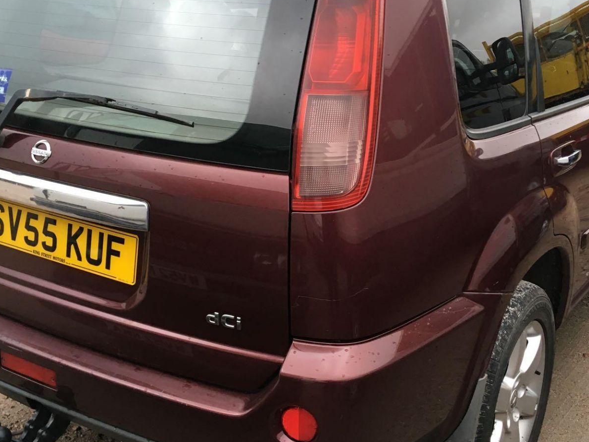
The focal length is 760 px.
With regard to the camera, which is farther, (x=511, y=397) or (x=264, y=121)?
(x=511, y=397)

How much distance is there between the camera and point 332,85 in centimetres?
161

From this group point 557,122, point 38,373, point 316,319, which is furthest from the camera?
point 557,122

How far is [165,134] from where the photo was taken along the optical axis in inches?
68.4

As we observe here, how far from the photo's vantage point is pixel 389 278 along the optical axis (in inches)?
65.5

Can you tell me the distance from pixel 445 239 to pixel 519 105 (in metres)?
0.61

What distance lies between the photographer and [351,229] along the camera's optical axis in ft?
5.21

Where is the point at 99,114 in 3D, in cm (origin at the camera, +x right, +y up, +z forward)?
(-47, 26, 184)

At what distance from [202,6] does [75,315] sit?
2.68ft

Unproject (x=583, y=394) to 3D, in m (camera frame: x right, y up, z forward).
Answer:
(1.19, -0.72, 3.11)

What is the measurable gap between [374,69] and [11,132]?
96 cm

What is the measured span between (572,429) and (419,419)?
1308mm

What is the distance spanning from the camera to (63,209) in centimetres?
183

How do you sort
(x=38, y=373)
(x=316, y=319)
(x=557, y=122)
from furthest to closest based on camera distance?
(x=557, y=122) → (x=38, y=373) → (x=316, y=319)

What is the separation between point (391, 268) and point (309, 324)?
0.22 metres

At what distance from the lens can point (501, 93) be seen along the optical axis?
208 cm

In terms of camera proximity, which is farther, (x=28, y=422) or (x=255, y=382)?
(x=28, y=422)

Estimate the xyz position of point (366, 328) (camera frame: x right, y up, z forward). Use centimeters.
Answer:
(16, -23, 165)

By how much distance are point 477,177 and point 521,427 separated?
0.98 m

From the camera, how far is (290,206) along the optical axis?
62.8 inches

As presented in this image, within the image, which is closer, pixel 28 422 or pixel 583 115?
pixel 28 422

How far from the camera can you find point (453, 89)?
181 centimetres

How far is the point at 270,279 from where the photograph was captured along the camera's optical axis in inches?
63.9
